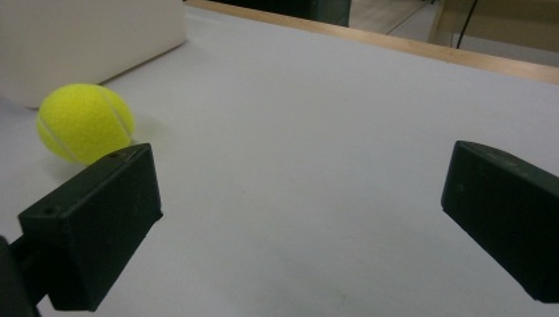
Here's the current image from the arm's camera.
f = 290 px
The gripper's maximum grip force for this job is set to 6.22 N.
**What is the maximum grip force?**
The maximum grip force is 6.22 N.

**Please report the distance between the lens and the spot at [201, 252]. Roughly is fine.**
7 inches

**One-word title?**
Gripper

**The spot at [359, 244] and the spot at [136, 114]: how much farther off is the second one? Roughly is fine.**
5 inches

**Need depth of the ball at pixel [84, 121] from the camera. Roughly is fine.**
8 inches

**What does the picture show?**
A robot gripper's two dark fingers are open over a white surface, with a yellow-green tennis ball and a white object at the left.

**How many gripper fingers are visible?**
Two

